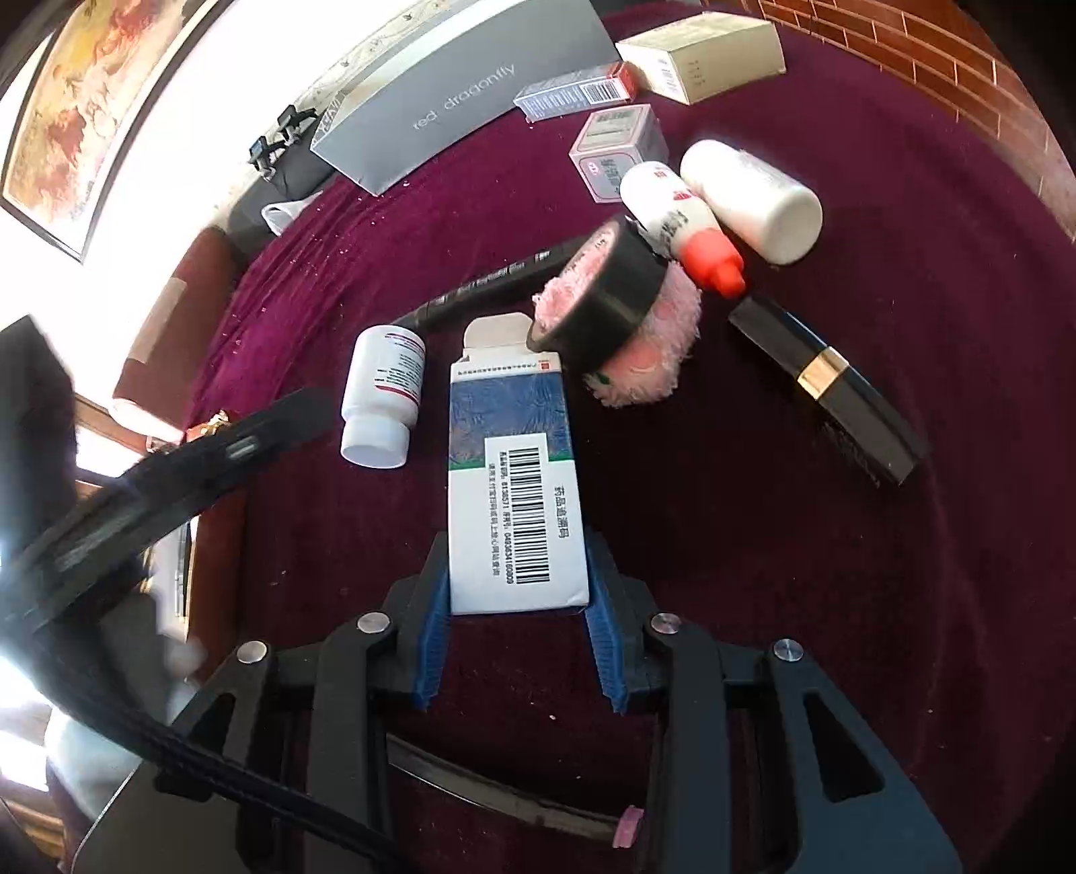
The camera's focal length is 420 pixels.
How long do you think the smooth white pill bottle near (x=385, y=397) is?
=> 6.7 cm.
Estimate the camera's range to the long grey box near (x=465, y=101).
=> 27.7 cm.
Measure how far the black tape roll near (x=609, y=296) and the smooth white pill bottle near (x=385, y=397) are from each other.
=> 10.6 cm.
Depth estimate for the fluffy pink puff near (x=649, y=343), please.
=> 11.8 cm.
Grasp planning: width of the blue-and-white carton near (x=512, y=498)?
=> 3.4 cm.
